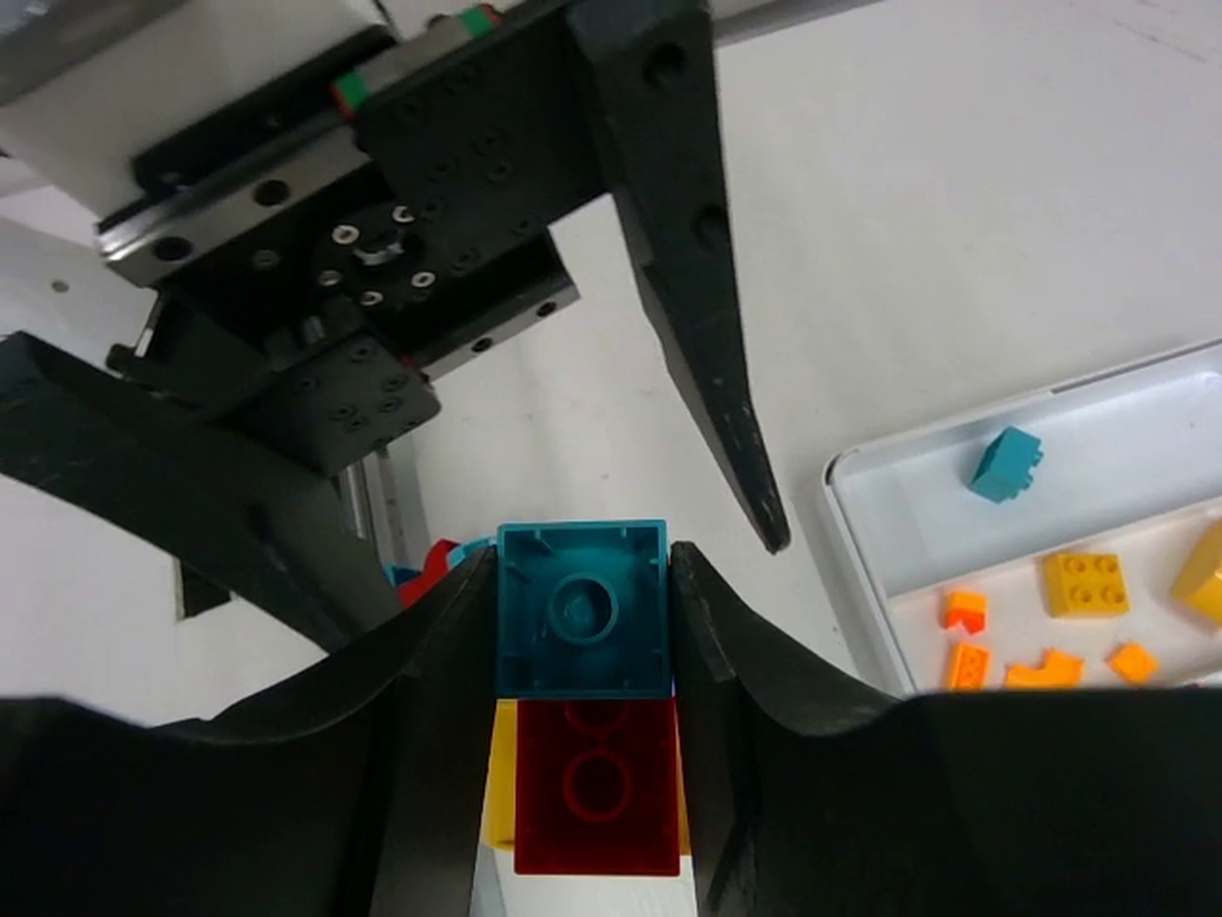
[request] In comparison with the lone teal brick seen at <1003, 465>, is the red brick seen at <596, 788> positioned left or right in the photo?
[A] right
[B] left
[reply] [B]
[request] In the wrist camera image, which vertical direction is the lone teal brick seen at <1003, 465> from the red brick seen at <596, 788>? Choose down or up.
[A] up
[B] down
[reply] [A]
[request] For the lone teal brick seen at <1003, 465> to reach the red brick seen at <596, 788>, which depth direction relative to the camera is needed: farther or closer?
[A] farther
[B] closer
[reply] [B]
